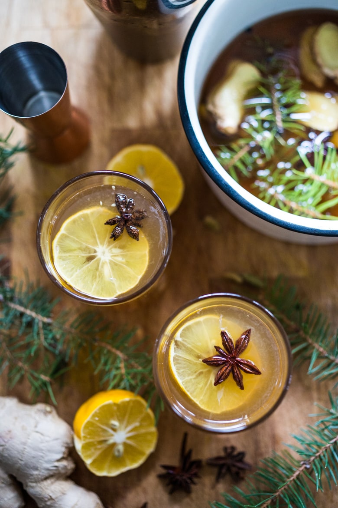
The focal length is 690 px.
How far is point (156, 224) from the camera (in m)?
0.401
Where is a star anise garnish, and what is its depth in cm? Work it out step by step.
Location: (182, 471)
Endpoints: (172, 493), (186, 432)
Span in pixels = sqrt((186 - 172)**2 + (493 - 432)**2) = 63 px
True span ~ 3.9 cm
Depth = focal length * true span / span in pixels = 690 * 3.9 / 63 = 42.7 cm
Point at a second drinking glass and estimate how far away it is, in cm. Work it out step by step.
Location: (104, 238)
Endpoints: (38, 249), (170, 226)
Span in pixels = sqrt((170 - 38)**2 + (249 - 226)**2) = 134 px
True span ~ 7.8 cm
Depth = focal length * true span / span in pixels = 690 * 7.8 / 134 = 40.2 cm
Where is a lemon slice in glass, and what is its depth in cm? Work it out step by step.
Location: (205, 374)
Endpoints: (188, 321), (230, 410)
Span in pixels = sqrt((230 - 188)**2 + (410 - 321)**2) = 98 px
True span ~ 5.6 cm
Depth = focal length * true span / span in pixels = 690 * 5.6 / 98 = 39.4 cm
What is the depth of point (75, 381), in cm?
44.7
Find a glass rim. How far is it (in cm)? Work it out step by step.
Location: (221, 424)
Endpoints: (206, 431), (242, 295)
Span in pixels = sqrt((242 - 206)**2 + (431 - 295)**2) = 141 px
True span ~ 8.1 cm
Depth = focal length * true span / span in pixels = 690 * 8.1 / 141 = 39.6 cm
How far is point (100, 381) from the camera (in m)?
0.446
